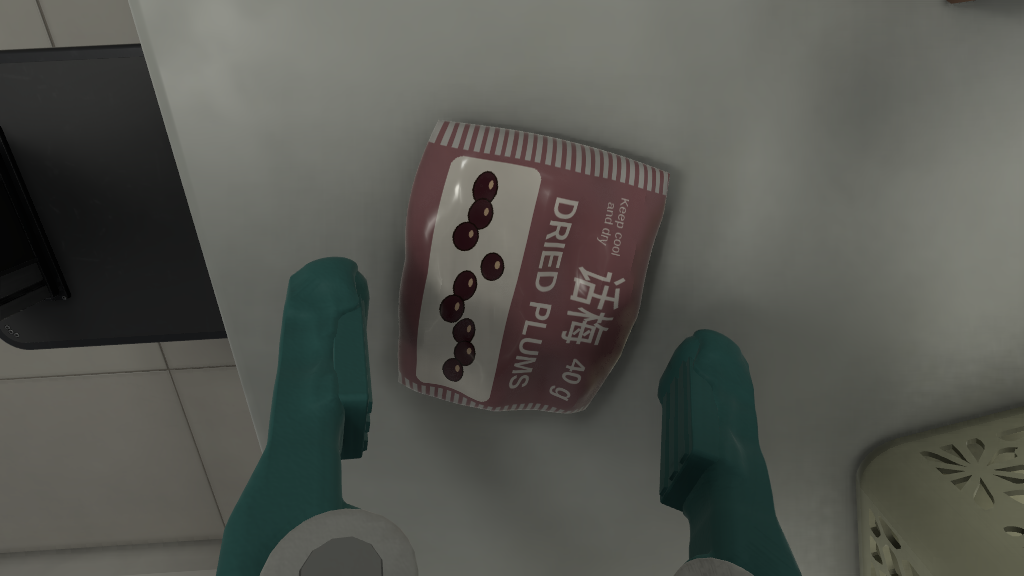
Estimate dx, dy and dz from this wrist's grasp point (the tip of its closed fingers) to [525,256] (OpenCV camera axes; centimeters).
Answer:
(0.1, -1.8, -0.5)

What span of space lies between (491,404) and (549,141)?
0.068 metres

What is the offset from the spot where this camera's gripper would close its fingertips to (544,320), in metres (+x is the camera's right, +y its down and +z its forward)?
(0.005, -0.002, 0.001)

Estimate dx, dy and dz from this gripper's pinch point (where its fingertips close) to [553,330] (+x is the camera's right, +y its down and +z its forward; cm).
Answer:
(0.8, 0.0, 0.3)

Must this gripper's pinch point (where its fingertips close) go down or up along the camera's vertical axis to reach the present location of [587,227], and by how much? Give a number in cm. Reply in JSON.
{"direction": "up", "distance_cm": 2.4}

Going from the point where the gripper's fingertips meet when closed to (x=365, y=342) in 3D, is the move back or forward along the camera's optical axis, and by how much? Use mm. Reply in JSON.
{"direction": "back", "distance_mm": 26}

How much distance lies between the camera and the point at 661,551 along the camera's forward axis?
184 millimetres

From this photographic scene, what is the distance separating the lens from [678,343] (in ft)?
0.496

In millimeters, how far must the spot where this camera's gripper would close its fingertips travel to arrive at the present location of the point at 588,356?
20

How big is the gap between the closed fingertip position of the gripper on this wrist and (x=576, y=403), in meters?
0.028

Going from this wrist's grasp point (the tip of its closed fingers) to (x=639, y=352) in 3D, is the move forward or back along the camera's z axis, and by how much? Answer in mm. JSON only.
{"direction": "forward", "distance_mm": 29}

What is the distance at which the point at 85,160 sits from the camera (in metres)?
0.650

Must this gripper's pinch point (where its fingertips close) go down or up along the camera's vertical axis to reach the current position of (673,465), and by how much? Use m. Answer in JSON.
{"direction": "down", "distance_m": 0.024}

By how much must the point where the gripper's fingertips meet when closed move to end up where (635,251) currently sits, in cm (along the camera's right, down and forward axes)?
(2.7, -1.9, -0.4)

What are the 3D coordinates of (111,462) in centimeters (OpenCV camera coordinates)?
(-90.4, 39.4, 113.4)

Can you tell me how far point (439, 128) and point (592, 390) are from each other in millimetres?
78

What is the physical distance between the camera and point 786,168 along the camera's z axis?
132mm

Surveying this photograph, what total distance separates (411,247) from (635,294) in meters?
0.056

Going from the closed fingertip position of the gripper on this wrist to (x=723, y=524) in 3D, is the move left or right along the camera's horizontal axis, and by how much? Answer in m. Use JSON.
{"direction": "right", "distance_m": 0.031}

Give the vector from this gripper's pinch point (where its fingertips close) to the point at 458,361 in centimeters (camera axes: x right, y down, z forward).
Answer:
(-1.6, 0.9, 0.7)
